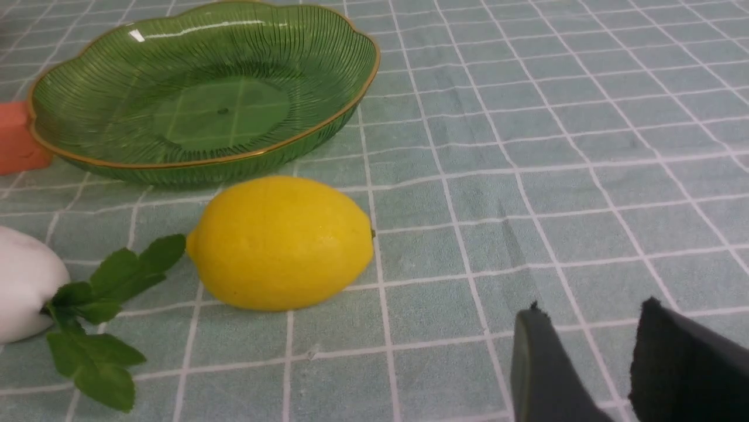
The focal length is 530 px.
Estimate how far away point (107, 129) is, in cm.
40.2
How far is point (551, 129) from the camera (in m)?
0.38
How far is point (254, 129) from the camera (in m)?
0.40
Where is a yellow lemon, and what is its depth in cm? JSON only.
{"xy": [281, 242], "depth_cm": 23.4}
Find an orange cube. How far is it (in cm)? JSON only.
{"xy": [16, 146], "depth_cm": 36.2}
